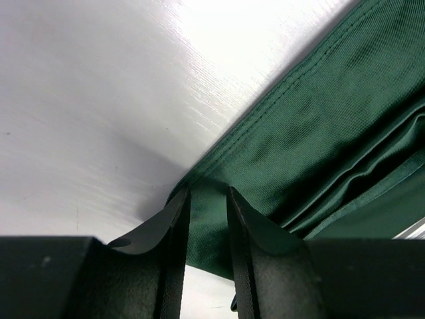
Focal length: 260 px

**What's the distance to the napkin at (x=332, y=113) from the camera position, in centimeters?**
Somewhere near 14.1 cm.

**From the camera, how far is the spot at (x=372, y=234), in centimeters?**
Roughly 22.3 cm.

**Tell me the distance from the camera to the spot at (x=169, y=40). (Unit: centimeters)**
10.6 cm, roughly.

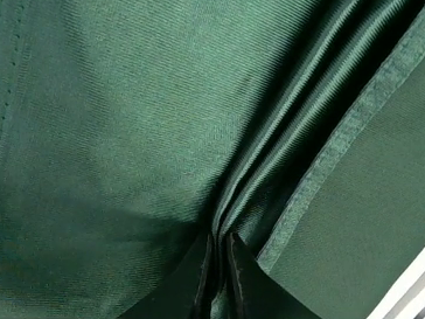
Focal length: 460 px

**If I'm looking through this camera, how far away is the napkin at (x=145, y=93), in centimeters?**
12.3 cm.

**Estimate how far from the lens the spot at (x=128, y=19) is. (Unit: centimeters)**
That's 11.3 cm.

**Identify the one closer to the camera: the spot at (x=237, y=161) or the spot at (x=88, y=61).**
The nearer one is the spot at (x=88, y=61).

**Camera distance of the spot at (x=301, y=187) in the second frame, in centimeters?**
Close to 14.8 cm.

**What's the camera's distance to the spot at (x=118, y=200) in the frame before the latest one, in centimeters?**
Depth: 14.6 cm.

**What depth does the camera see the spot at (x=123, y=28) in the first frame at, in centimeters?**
The depth is 10.1 cm.

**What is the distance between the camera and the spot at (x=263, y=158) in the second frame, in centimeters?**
Around 14.3 cm.

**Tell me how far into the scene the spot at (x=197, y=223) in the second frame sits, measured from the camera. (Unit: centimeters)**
15.1 cm or so.

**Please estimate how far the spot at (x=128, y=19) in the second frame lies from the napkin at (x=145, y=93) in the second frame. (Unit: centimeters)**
Around 1.9 cm.

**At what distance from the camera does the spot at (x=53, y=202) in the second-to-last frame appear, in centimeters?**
Maybe 13.7 cm.

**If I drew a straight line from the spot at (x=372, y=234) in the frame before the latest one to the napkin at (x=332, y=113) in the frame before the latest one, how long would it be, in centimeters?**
My estimate is 14.2 cm.

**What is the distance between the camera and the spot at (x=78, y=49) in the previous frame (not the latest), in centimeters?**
I'd estimate 10.1 cm.

